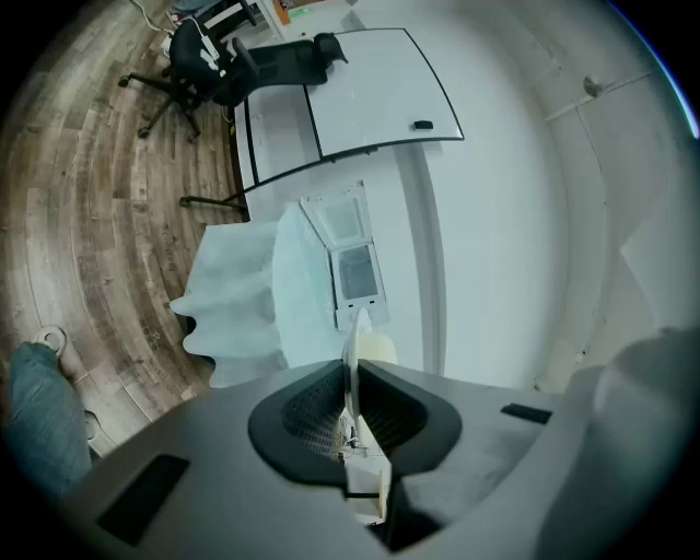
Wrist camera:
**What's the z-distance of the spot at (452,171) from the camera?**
896mm.

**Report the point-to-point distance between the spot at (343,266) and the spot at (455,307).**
925mm.

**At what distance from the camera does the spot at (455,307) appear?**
1140mm.

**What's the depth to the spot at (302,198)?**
581mm.

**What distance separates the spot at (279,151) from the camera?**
1046mm.

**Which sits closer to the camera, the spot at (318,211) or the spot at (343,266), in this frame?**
The spot at (318,211).

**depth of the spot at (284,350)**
330mm.

